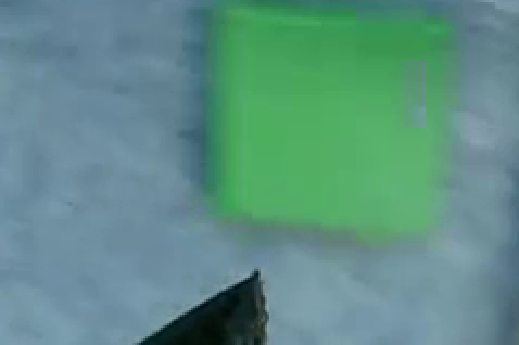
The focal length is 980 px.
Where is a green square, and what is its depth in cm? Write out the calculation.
Position in the image: (328, 96)
Opposite edges: (212, 109), (448, 127)
Span in pixels = sqrt((448 - 212)**2 + (127 - 109)**2) = 237 px
Physical span ~ 3.7 cm
Depth = focal length * physical span / span in pixels = 980 * 3.7 / 237 = 15.3 cm
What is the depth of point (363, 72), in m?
0.15
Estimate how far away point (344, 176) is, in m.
0.15
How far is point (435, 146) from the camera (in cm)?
15.4
